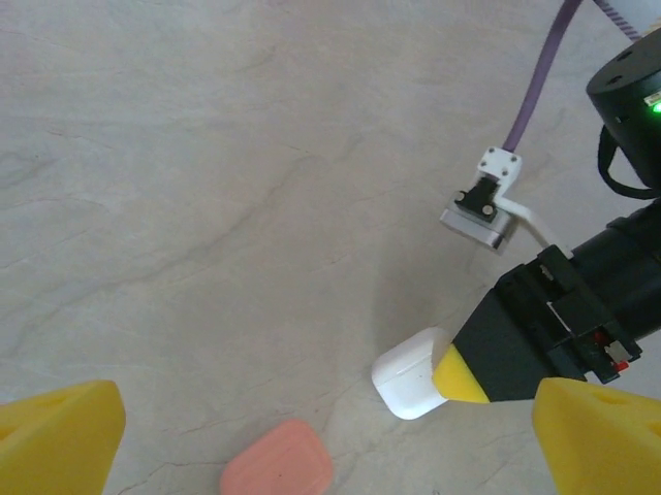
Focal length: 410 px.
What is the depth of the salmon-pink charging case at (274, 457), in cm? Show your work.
Actual size ≈ 5.4 cm
Edges: (235, 457), (329, 457)
Apparent size = 329 − 235 = 94 px
Depth = focal length × actual size / apparent size = 410 × 5.4 / 94 = 23.6 cm
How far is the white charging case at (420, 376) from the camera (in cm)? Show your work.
Actual size ≈ 4.3 cm
Edges: (401, 344), (438, 405)
Apparent size = √((438 − 401)² + (405 − 344)²) = 71 px
Depth = focal length × actual size / apparent size = 410 × 4.3 / 71 = 24.8 cm
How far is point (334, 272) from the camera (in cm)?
31.1
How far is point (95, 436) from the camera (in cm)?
9.1
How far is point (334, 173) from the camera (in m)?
0.358
